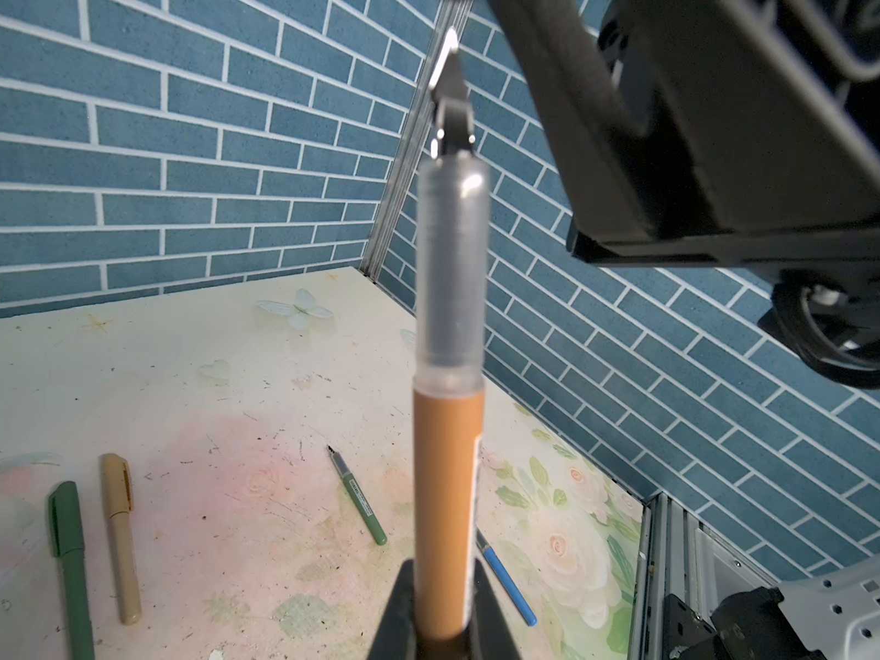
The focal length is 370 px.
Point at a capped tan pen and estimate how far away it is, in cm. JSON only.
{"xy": [119, 526], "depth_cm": 29.6}
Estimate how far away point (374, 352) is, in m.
0.616
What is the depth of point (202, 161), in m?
0.457
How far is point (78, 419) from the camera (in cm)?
34.9
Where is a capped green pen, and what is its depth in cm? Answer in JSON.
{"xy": [71, 565], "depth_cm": 26.8}
